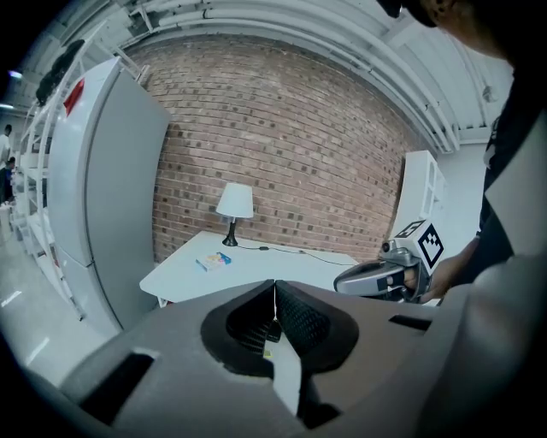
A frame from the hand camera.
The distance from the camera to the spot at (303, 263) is 752 mm.
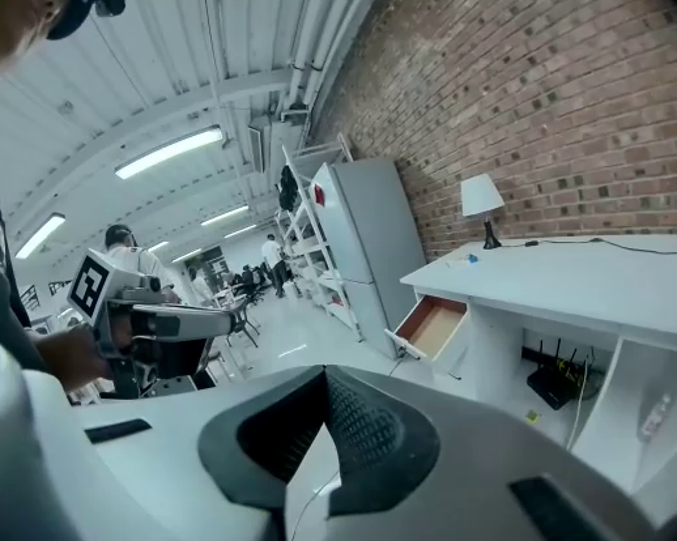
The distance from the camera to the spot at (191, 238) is 3779 mm.
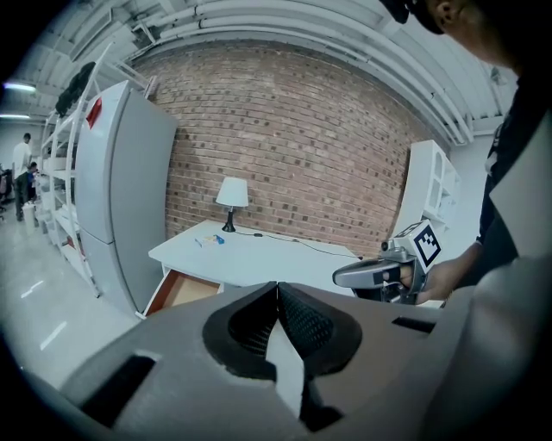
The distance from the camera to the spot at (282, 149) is 912 mm.
